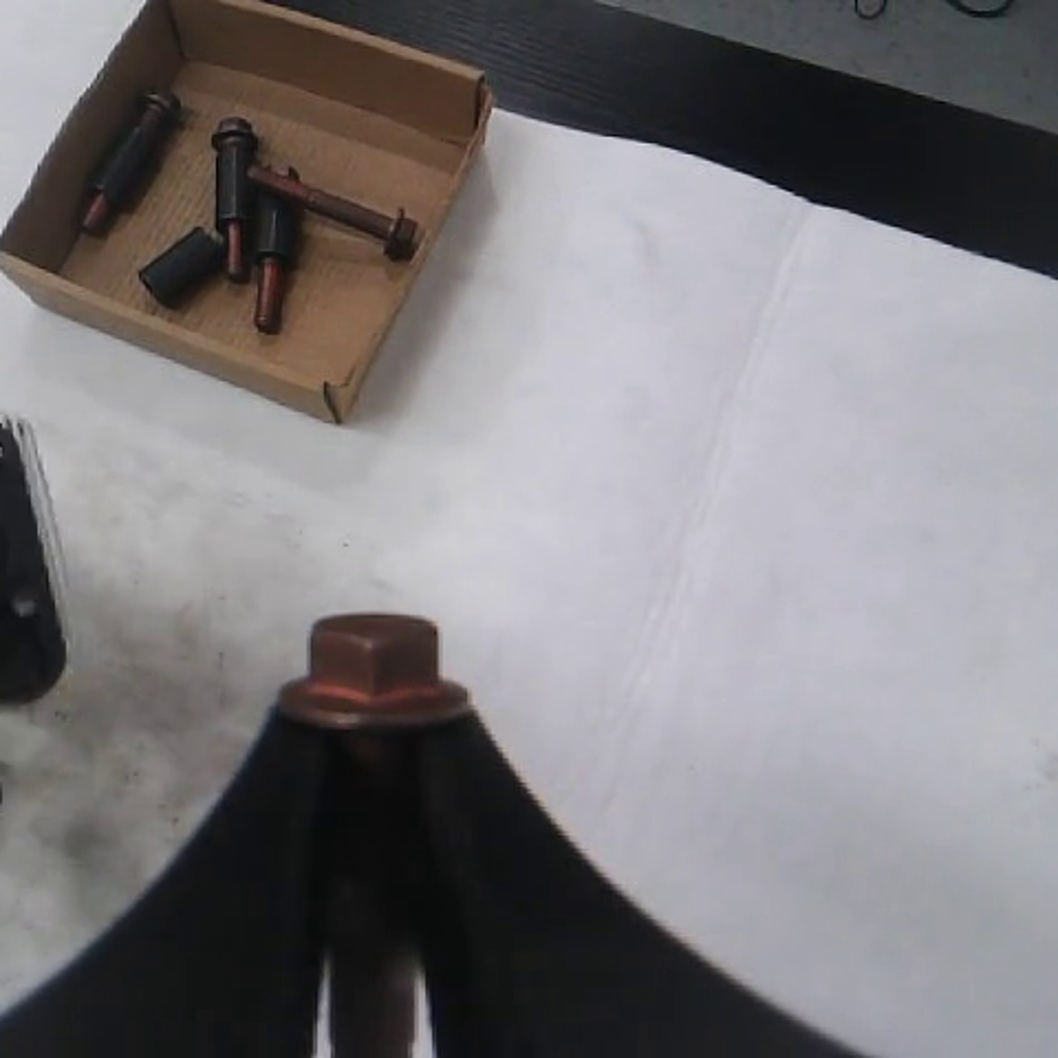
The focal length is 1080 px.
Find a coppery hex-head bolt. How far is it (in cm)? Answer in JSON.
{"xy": [232, 142], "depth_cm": 47.4}
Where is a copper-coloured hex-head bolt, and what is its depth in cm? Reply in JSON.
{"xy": [375, 662], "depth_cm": 11.2}
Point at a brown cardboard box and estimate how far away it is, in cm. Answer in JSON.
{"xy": [375, 120], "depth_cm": 48.8}
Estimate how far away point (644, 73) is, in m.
0.49
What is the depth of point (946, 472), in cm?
41.6
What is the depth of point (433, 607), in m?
0.42
